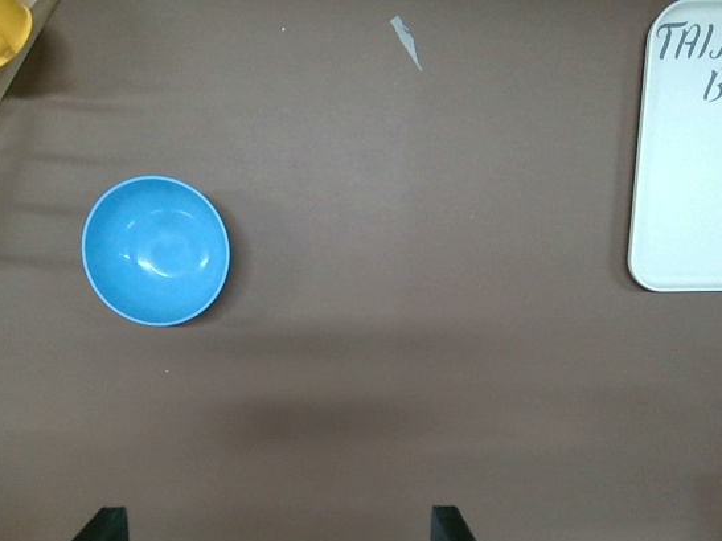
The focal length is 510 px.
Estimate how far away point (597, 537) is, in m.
0.552
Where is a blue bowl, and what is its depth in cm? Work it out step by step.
Position in the image: (155, 250)
Opposite edges: (156, 176), (156, 326)
Span in the image = 326 - 176 = 150 px
Physical span ≈ 13.6 cm
Depth = focal length · physical span / span in the image = 510 · 13.6 / 150 = 46.2 cm
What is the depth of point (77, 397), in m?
0.538
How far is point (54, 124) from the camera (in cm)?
49.5
